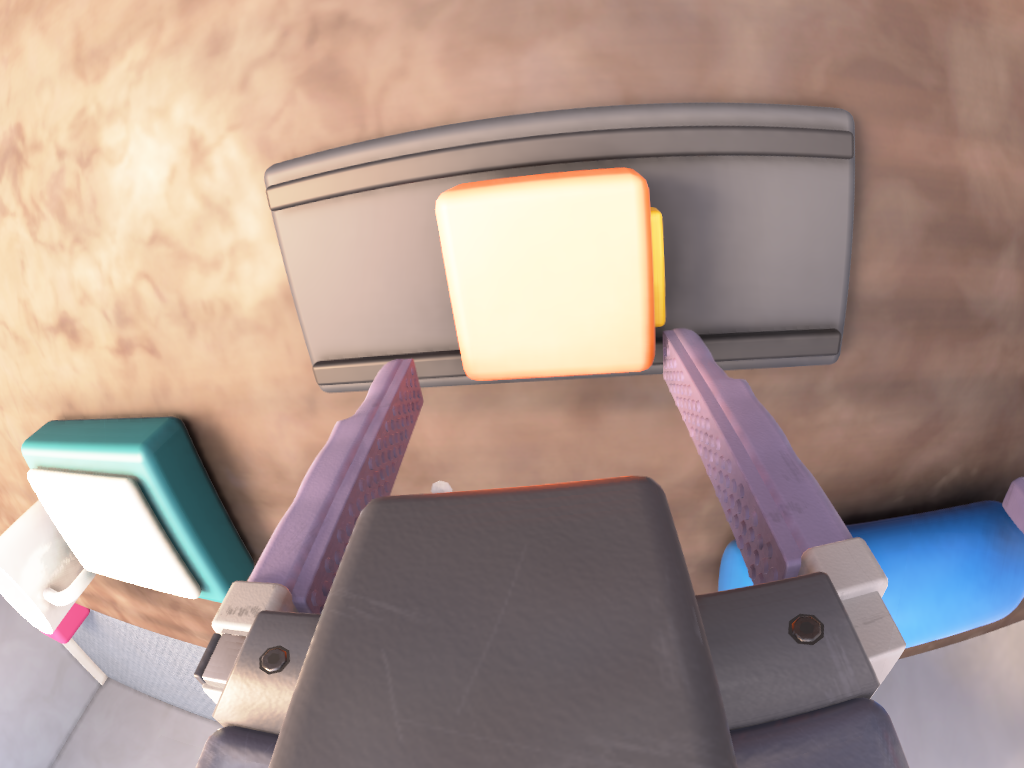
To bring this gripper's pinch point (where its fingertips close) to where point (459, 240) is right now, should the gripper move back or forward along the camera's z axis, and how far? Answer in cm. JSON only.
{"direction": "back", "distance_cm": 2.8}

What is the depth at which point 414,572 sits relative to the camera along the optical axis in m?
0.042

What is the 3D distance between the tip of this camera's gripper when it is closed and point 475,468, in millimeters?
87

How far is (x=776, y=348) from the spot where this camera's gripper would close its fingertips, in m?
0.088

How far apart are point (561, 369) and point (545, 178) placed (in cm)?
5.6

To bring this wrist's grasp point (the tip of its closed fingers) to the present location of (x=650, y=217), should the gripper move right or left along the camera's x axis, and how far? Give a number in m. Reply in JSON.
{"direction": "right", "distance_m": 0.029}

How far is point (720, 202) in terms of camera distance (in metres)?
0.158

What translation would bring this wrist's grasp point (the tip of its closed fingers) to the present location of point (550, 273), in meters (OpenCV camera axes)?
(0.002, -0.025, -0.027)

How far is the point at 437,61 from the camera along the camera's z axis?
0.157 m

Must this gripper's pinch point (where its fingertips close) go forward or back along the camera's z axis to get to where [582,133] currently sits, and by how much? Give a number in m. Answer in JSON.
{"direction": "back", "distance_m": 0.019}

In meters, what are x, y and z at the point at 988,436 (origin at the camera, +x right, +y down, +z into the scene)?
(0.254, 0.028, 0.194)

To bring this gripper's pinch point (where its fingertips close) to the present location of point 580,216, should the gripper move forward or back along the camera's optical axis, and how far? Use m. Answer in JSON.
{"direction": "back", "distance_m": 0.035}

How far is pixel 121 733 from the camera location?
7.435 ft

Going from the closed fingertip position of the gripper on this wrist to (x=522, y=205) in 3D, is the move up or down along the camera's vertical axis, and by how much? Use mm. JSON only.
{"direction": "up", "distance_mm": 42}

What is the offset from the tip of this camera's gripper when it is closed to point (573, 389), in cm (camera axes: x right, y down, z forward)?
(1.6, 0.8, 4.4)

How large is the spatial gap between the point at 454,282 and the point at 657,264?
0.194 ft

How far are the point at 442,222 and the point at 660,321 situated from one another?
0.232ft

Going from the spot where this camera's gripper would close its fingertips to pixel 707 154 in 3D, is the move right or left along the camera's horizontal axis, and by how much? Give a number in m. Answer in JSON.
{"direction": "right", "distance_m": 0.053}

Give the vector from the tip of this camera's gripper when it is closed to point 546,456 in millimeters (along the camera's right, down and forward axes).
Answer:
(6, 38, 61)

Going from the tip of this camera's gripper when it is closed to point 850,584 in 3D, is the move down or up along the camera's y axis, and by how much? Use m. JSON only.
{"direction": "down", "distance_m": 0.036}
